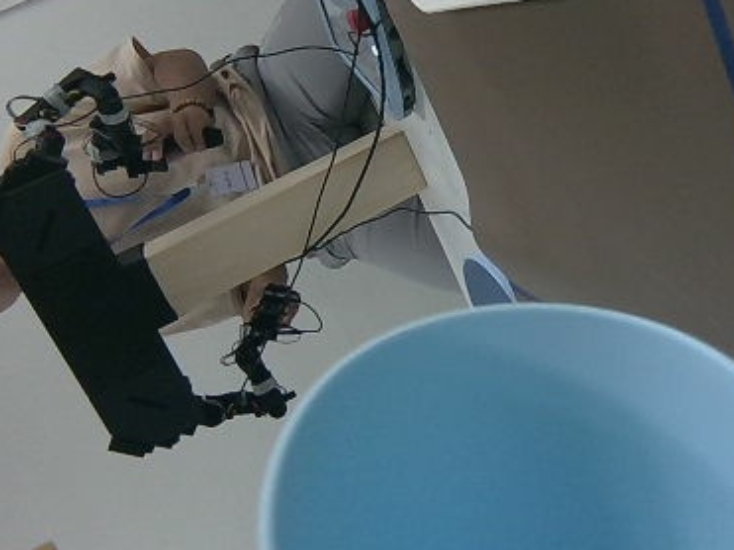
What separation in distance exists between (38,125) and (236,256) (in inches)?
12.15

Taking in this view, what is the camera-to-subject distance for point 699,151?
0.359 meters

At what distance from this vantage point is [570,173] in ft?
1.644

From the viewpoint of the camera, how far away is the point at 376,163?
1300 millimetres

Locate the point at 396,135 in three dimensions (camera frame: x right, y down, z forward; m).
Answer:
(0.042, -0.198, 1.298)

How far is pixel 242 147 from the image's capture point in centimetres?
168.7

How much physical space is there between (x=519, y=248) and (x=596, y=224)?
0.542 ft

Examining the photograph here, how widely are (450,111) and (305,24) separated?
2.912 ft

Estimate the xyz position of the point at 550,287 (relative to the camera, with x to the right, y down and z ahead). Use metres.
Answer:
(0.130, 0.010, 0.645)

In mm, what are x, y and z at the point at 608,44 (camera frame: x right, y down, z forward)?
(104, -100, 384)

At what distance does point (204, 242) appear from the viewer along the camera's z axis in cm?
128.2

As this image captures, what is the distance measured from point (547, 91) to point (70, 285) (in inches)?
35.94

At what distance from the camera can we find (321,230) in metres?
1.303

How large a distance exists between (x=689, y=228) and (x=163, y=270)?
0.969 m

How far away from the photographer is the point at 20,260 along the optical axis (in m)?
1.225

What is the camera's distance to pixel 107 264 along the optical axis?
125.3 cm

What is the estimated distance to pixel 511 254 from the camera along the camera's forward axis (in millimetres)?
690
